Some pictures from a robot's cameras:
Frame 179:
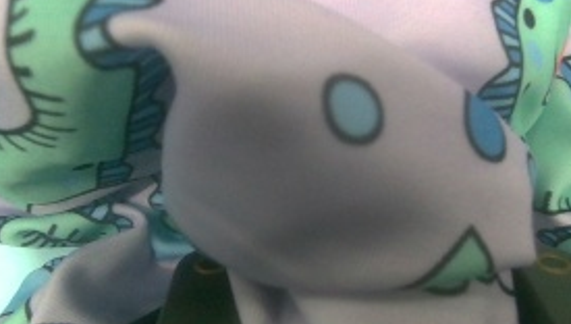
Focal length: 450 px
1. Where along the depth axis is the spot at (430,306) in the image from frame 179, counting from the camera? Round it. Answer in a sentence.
The picture puts the spot at (430,306) in the image from frame 179 at a depth of 6 cm.
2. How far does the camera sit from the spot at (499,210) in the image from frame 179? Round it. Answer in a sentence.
The spot at (499,210) in the image from frame 179 lies at roughly 7 cm from the camera.
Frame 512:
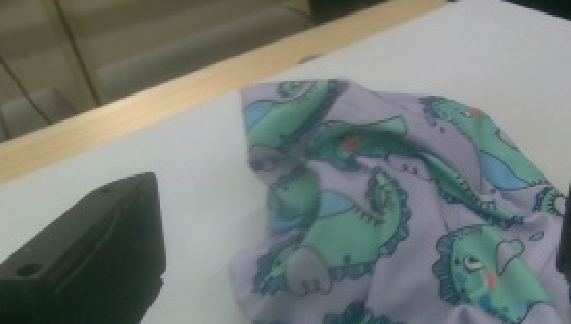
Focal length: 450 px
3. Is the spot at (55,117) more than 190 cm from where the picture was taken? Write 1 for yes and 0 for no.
0
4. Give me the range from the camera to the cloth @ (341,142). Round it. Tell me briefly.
The cloth @ (341,142) lies at roughly 21 cm from the camera.
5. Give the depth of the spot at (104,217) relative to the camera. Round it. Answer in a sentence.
The range from the camera to the spot at (104,217) is 8 cm.
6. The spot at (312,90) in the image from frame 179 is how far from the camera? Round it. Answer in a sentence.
Along the camera's viewing axis, the spot at (312,90) in the image from frame 179 is 6 cm out.
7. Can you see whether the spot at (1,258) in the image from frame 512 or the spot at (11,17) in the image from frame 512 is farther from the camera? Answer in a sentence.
In terms of distance to the camera, between the spot at (1,258) in the image from frame 512 and the spot at (11,17) in the image from frame 512 the larger belongs to the spot at (11,17) in the image from frame 512.
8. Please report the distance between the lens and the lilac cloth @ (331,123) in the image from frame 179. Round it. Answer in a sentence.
The lilac cloth @ (331,123) in the image from frame 179 sits 6 cm from the camera.
